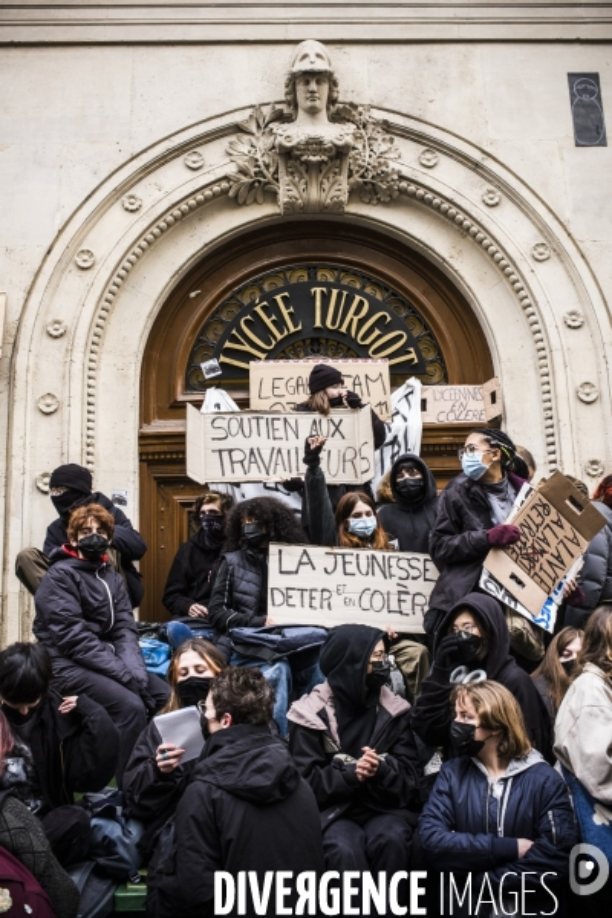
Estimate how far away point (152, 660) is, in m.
7.508
